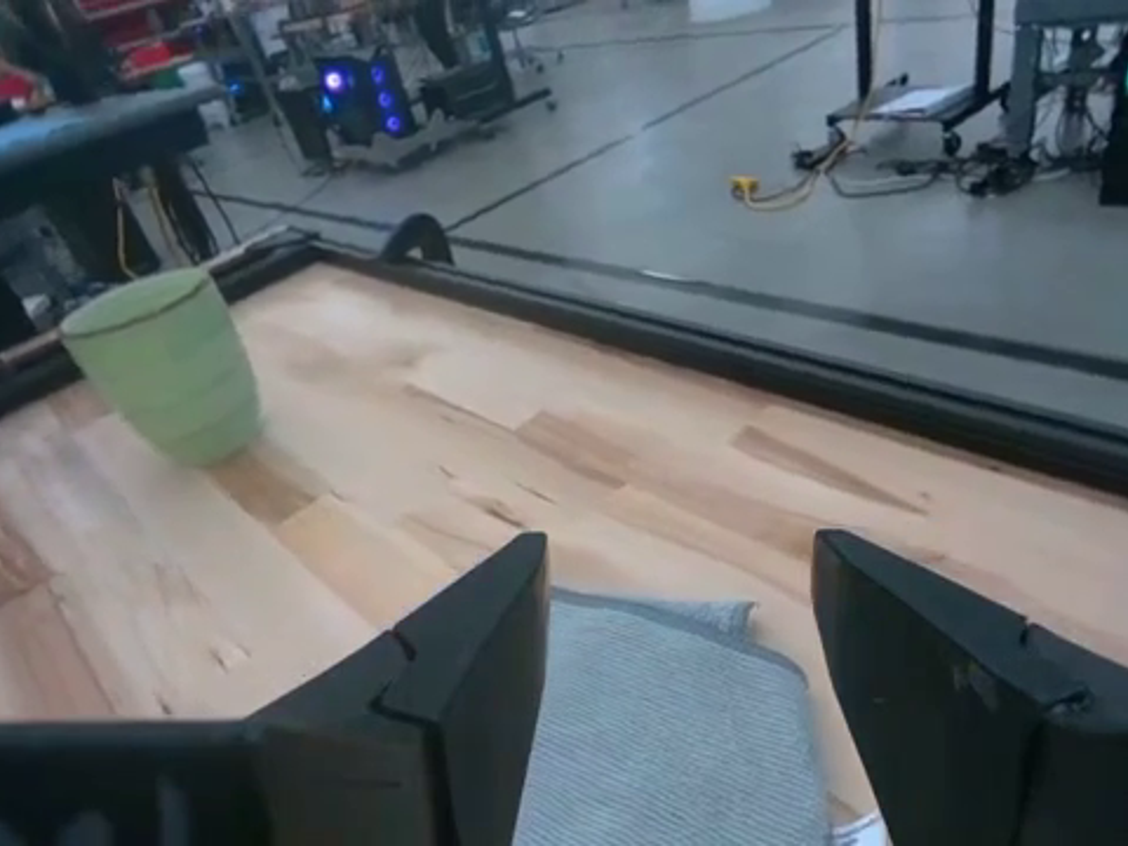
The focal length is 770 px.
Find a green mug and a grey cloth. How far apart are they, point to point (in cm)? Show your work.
Green mug: at (153, 344), depth ≈ 42.8 cm
Grey cloth: at (677, 762), depth ≈ 24.0 cm
Gap in the image plane ≈ 31.8 cm
Depth gap = 42.8 - 24.0 = 18.8 cm
Distance = √(gap in the image plane² + depth gap²) = √(31.8² + 18.8²) = 36.9 cm
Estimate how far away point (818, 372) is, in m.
0.40
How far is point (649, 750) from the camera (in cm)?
24.5
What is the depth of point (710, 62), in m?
4.77
